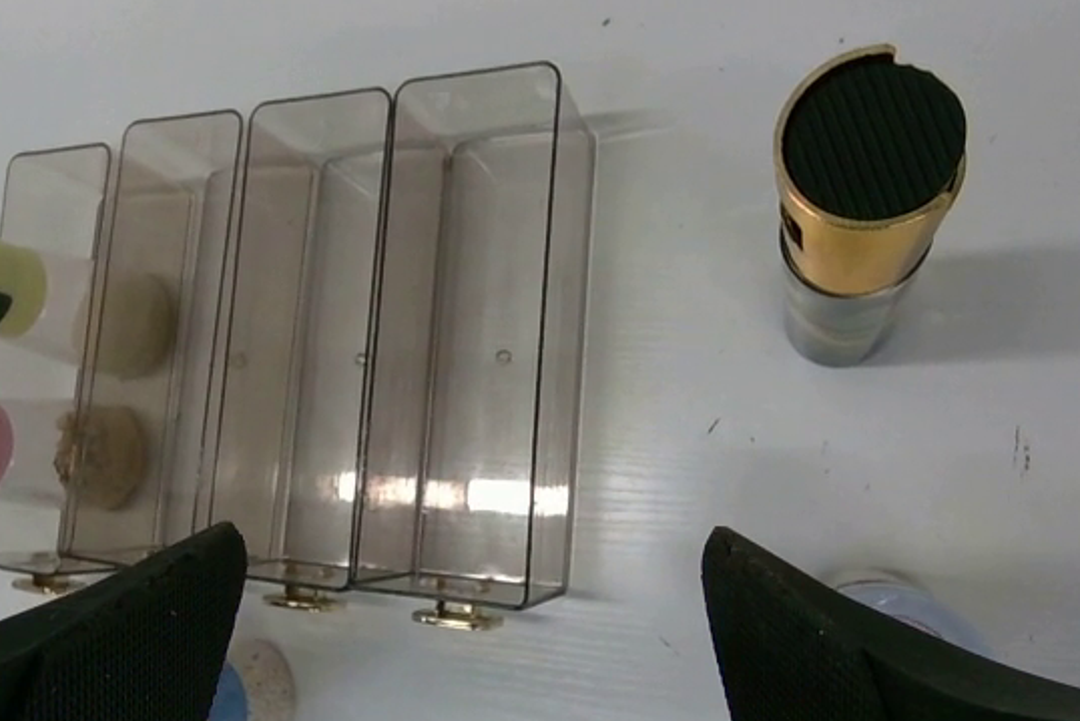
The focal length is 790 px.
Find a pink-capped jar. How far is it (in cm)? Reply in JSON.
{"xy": [13, 450], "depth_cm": 38.5}
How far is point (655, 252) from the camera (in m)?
0.363
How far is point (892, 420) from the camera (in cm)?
32.1
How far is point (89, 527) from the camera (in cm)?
46.7
